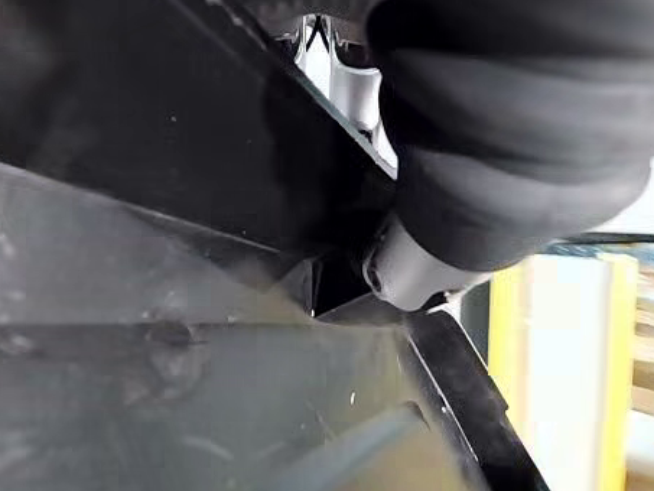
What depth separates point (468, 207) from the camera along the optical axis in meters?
0.085

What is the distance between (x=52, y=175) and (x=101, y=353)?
0.137 ft

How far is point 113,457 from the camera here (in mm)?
86

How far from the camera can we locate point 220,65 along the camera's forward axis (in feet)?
0.313

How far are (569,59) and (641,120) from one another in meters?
0.016

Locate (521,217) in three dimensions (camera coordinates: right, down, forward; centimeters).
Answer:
(3.6, -0.5, 8.4)

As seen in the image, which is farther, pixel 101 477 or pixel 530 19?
pixel 101 477

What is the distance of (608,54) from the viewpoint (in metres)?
0.060

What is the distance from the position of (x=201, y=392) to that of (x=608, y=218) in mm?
88

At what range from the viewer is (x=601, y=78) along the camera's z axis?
0.064 metres

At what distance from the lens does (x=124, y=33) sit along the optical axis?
8.2cm

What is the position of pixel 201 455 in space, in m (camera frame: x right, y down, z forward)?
(-0.029, 0.048, 0.102)

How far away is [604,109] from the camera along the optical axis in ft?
0.220

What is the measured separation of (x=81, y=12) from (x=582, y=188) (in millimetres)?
93

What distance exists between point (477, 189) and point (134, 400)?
8.4cm

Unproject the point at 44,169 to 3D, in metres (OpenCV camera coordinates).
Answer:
(-0.063, -0.017, 0.099)

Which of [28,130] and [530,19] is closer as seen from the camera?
[530,19]

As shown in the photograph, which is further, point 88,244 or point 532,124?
point 88,244

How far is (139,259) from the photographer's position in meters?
0.104

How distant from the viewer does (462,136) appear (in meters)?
0.078

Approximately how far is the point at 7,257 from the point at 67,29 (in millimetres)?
42
